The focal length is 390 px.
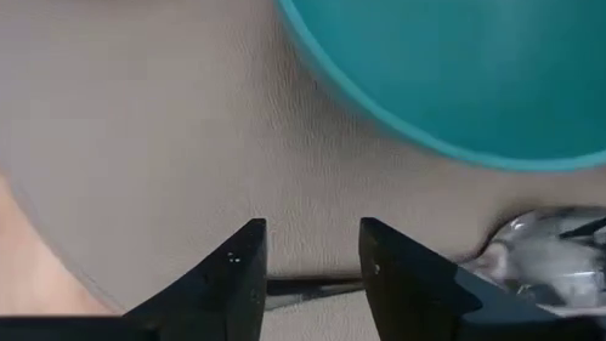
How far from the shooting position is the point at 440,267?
0.076 metres

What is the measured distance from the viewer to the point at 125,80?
16.3 centimetres

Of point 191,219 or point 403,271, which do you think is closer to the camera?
point 403,271

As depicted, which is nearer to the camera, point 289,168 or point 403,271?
point 403,271

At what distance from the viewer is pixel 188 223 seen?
166 mm

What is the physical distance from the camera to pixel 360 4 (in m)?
0.168

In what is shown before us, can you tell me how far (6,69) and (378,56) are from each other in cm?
15.6

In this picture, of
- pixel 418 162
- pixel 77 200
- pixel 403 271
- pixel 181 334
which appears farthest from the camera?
pixel 418 162

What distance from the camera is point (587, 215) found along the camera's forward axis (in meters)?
0.170

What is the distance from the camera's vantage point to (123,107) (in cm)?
16.3

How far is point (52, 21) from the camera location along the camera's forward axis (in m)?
0.159

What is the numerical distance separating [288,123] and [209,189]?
45mm

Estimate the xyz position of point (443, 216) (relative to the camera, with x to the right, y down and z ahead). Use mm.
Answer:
(64, 21, 184)

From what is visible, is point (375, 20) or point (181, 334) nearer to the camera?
point (181, 334)

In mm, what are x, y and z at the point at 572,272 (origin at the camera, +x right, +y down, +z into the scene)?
(112, 43, 171)

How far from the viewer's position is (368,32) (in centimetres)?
16.8

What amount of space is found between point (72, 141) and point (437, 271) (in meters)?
0.151

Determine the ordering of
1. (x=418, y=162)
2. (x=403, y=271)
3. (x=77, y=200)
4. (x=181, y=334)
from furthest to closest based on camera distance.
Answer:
(x=418, y=162) > (x=77, y=200) > (x=403, y=271) > (x=181, y=334)

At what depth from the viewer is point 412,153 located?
182 millimetres

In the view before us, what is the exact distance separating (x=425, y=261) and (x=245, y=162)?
106 millimetres

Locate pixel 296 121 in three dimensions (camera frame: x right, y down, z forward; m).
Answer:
(-0.003, -0.021, 0.174)

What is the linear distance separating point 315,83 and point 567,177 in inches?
5.10

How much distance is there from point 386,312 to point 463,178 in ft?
0.379
